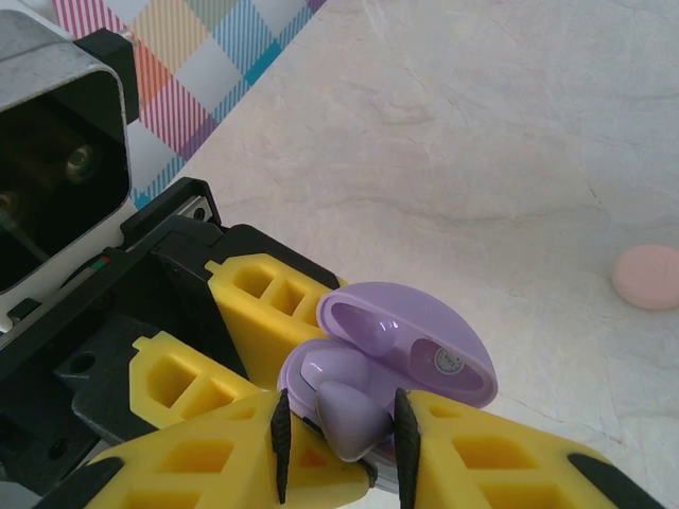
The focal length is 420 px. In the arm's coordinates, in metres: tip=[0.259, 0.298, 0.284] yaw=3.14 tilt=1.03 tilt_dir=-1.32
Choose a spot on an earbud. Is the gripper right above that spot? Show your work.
Earbud: at (354, 423)
Where the gripper would land: (341, 413)
Offset right in the image ≈ 0.004 m
Offset up in the image ≈ -0.003 m
Image right, in the arm's axes = (cos(yaw), sin(yaw)) = (cos(3.14), sin(3.14)) = (-1.000, 0.002)
Image up, in the arm's axes = (-sin(yaw), cos(yaw)) = (-0.002, -1.000)
Move = offset right * image right + offset up * image up = 0.004 * (-1.000, 0.002) + (-0.003) * (-0.002, -1.000) = (-0.004, 0.003) m
New position = tip + move = (0.259, 0.298) + (-0.004, 0.003) = (0.255, 0.301) m
Distance to move = sqrt((-0.004)^2 + 0.003^2) = 0.005 m
Lined up (within 0.02 m)? 0.005 < 0.02, so yes
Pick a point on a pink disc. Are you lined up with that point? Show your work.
Pink disc: at (647, 269)
Where the gripper would land: (341, 413)
Offset right in the image ≈ 0.142 m
Offset up in the image ≈ 0.124 m
Image right, in the arm's axes = (cos(yaw), sin(yaw)) = (cos(3.14), sin(3.14)) = (-1.000, 0.002)
Image up, in the arm's axes = (-sin(yaw), cos(yaw)) = (-0.002, -1.000)
Move = offset right * image right + offset up * image up = 0.142 * (-1.000, 0.002) + 0.124 * (-0.002, -1.000) = (-0.142, -0.124) m
New position = tip + move = (0.259, 0.298) + (-0.142, -0.124) = (0.117, 0.174) m
Distance to move = sqrt((-0.142)^2 + (-0.124)^2) = 0.189 m
Lined up (within 0.02 m)? 0.189 >= 0.02, so no
